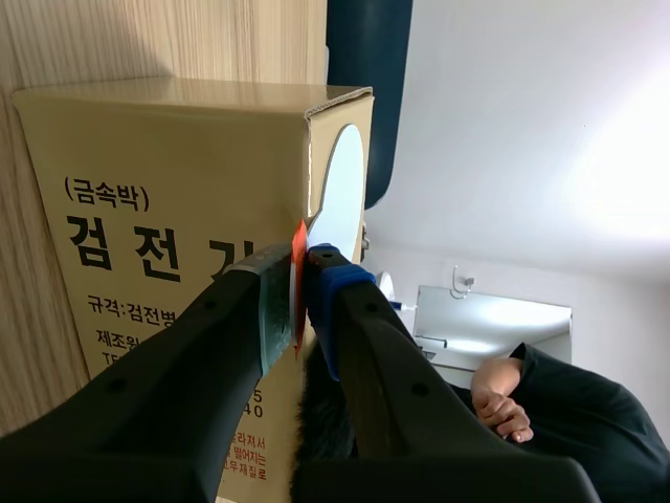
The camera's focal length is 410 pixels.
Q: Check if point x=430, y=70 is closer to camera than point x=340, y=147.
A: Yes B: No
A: B
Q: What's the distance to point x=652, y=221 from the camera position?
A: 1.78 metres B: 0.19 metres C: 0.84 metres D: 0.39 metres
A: A
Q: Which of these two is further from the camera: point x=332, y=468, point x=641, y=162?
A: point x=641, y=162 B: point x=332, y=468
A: A
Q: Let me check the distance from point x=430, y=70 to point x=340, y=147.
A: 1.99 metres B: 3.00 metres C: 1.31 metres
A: C
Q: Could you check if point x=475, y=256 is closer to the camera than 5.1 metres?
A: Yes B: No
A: A
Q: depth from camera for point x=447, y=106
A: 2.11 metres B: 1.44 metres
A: B
